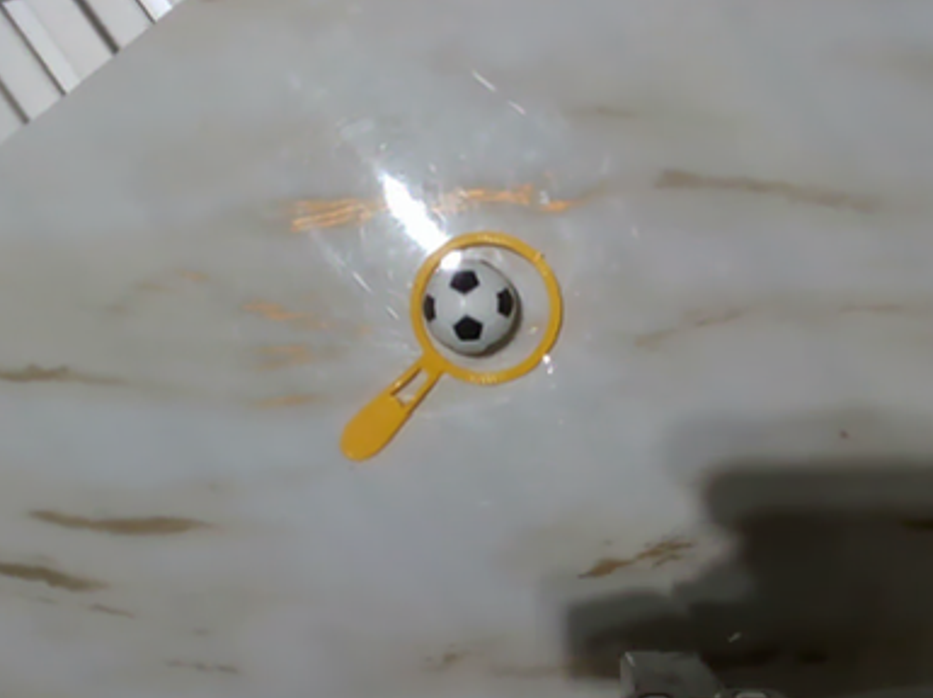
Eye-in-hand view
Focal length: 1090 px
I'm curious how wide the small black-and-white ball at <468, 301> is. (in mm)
Approximately 36 millimetres.
